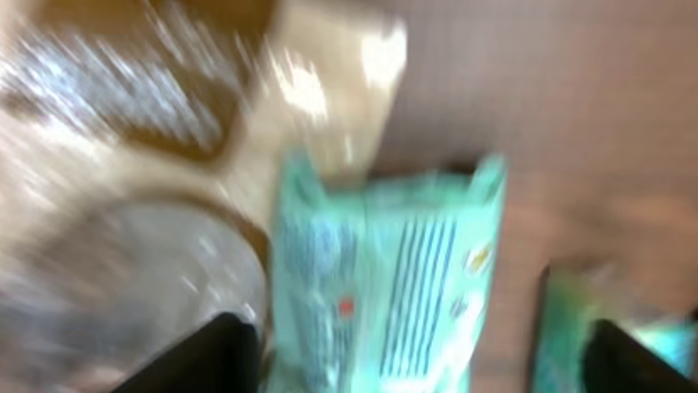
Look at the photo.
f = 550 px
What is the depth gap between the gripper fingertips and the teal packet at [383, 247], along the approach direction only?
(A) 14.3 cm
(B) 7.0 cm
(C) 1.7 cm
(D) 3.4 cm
B
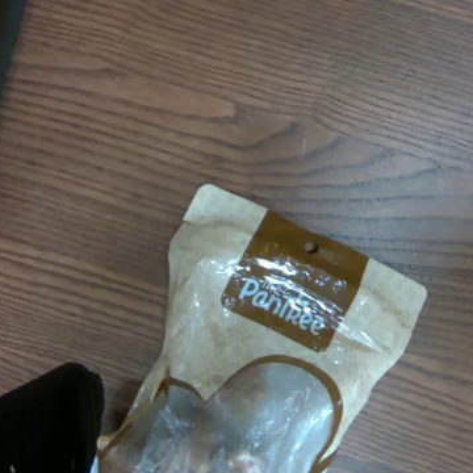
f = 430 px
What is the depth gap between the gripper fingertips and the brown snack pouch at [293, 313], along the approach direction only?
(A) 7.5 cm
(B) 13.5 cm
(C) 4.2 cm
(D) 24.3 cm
B
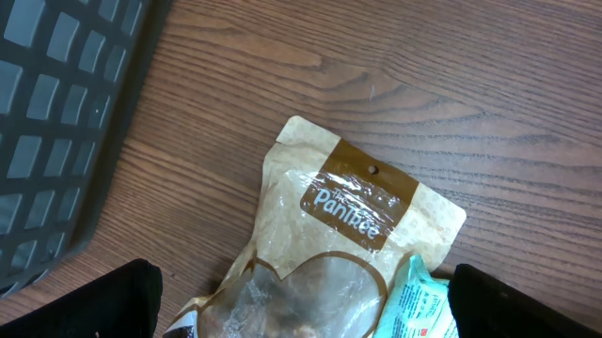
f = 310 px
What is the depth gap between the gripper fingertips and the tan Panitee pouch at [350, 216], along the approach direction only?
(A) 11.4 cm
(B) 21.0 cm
A
